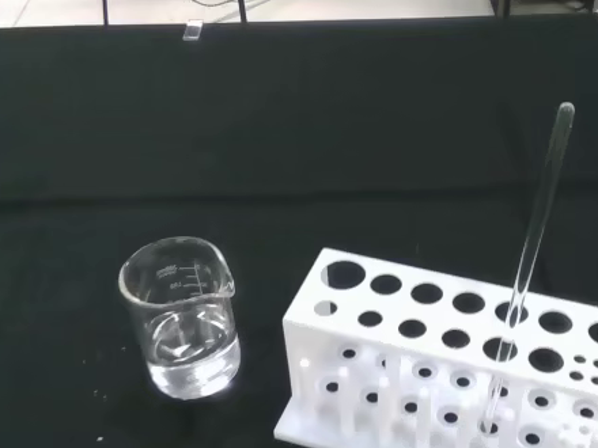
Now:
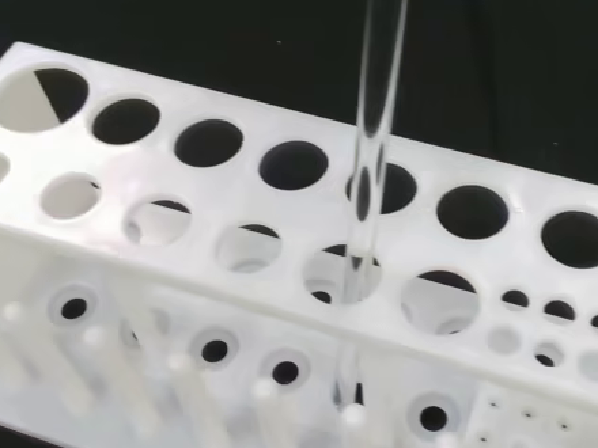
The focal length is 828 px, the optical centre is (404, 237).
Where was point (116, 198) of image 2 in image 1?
[390, 318]
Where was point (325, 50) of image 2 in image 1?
[445, 249]
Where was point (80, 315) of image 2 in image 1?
[336, 390]
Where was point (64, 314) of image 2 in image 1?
[327, 390]
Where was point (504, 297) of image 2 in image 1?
[574, 358]
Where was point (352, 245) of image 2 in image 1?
[504, 337]
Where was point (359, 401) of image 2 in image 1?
[494, 431]
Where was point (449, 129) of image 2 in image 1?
hidden
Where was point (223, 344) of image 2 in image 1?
[414, 404]
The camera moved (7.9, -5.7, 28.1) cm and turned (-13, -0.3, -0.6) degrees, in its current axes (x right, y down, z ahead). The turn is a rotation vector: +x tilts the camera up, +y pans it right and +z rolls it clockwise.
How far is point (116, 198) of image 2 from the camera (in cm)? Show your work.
In image 1: (390, 318)
Lens distortion: small
Without the rotation = (390, 318) rotated by (13, 0.3, 0.6) degrees = (394, 129)
Disparity in x = 394 - 116 = 278 px
Pixels from centre = 394 - 404 = -10 px
Depth = (focal length * move right - pixels from centre * move ahead) / disparity = (828 * 7.9 - (-10) * 28.1) / 278 = (6541.2 - (-281)) / 278 = 6822.2 / 278 = 24.5 cm
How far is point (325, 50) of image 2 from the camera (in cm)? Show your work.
In image 1: (445, 249)
Lens distortion: small
Without the rotation = (445, 249) rotated by (13, 0.3, 0.6) degrees = (451, 59)
Disparity in x = 451 - 325 = 126 px
Pixels from centre = 451 - 404 = 47 px
Depth = (focal length * move right - pixels from centre * move ahead) / disparity = (828 * 7.9 - 47 * 28.1) / 126 = (6541.2 - 1320.7) / 126 = 5220.5 / 126 = 41.4 cm
